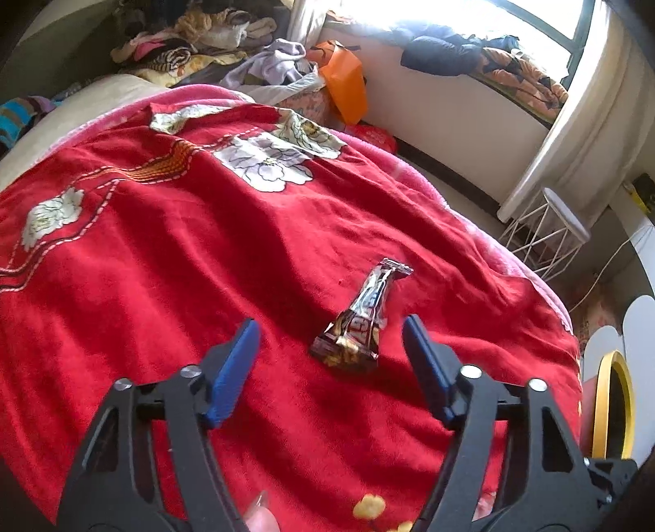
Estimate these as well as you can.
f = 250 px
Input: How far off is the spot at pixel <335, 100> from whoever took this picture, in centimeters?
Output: Around 105.9cm.
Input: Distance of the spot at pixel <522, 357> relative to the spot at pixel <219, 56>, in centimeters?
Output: Around 157.9cm.
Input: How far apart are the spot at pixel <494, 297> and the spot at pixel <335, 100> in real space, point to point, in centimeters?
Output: Around 120.9cm.
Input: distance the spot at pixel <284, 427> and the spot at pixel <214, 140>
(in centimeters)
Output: Around 26.8cm.
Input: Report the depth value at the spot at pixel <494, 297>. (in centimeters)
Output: Around 17.1cm.
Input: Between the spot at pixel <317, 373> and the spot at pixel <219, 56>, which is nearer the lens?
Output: The spot at pixel <317, 373>.
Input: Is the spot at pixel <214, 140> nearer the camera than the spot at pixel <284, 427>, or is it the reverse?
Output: The spot at pixel <284, 427>.
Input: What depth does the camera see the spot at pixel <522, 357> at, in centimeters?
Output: Around 16.1cm.
